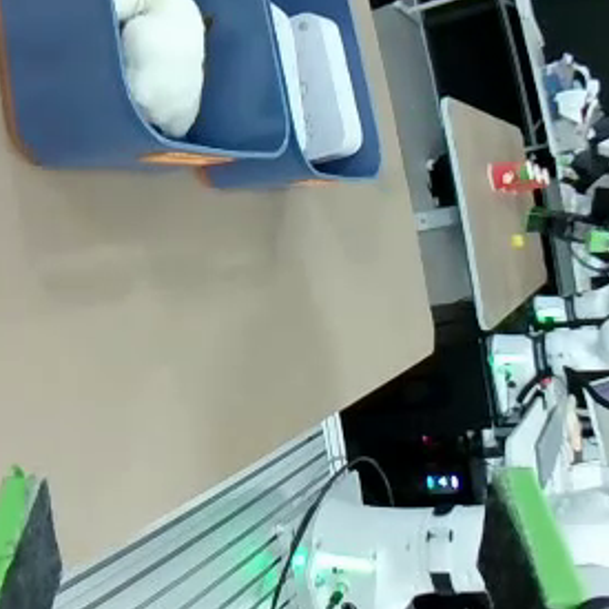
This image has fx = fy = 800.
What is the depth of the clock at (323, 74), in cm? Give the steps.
True size ≈ 13.6 cm
Endpoints: (317, 16), (333, 159)
Apparent size = √((333 - 317)² + (159 - 16)²) = 144 px
Depth = focal length · true size / apparent size = 800 · 13.6 / 144 = 75.6 cm
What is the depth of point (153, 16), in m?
0.53
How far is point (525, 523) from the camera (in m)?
0.12
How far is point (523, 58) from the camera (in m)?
4.63
